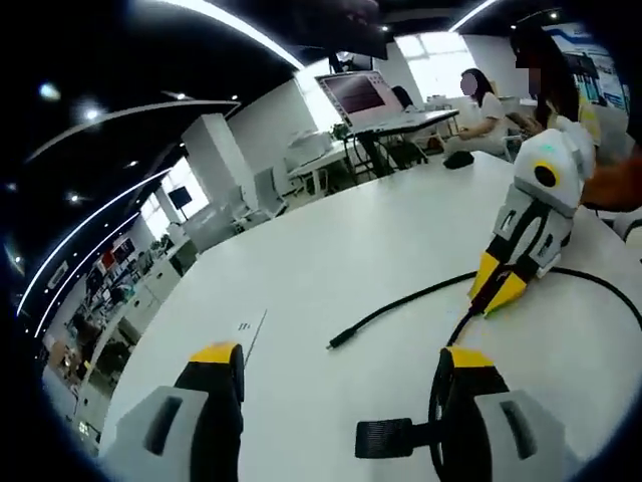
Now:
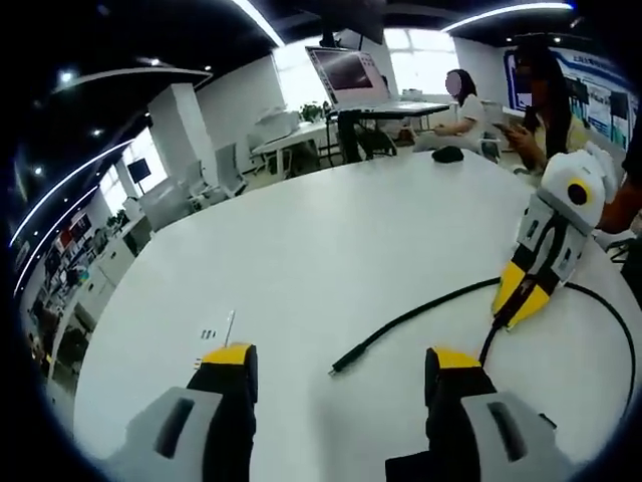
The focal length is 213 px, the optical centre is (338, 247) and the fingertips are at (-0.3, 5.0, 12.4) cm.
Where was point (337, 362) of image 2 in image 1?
[333, 339]
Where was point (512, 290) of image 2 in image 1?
[485, 279]
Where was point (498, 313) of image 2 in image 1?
[473, 301]
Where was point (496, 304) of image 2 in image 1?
[472, 293]
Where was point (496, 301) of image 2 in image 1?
[472, 290]
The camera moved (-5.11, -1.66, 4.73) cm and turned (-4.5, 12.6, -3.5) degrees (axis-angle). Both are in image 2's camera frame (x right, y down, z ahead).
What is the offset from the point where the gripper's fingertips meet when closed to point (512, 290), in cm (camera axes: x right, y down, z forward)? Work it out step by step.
Match in image 1: (485, 279)
Lens distortion: too large to triangulate
Depth by eye ≈ 13.9 cm
Right of the camera ≈ 15.5 cm
Down from the camera ≈ 3.9 cm
From the fingertips = (right, down, depth) - fingertips = (15.5, 3.9, 13.9) - (-0.3, 5.0, 12.4) = (15.8, -1.1, 1.5) cm
Between the fingers? no
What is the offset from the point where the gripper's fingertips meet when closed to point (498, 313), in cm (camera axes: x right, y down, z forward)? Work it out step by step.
Match in image 1: (473, 301)
Lens distortion: too large to triangulate
Depth by eye ≈ 14.6 cm
Right of the camera ≈ 14.6 cm
Down from the camera ≈ 6.1 cm
From the fingertips = (right, down, depth) - fingertips = (14.6, 6.1, 14.6) - (-0.3, 5.0, 12.4) = (14.9, 1.1, 2.2) cm
Between the fingers? no
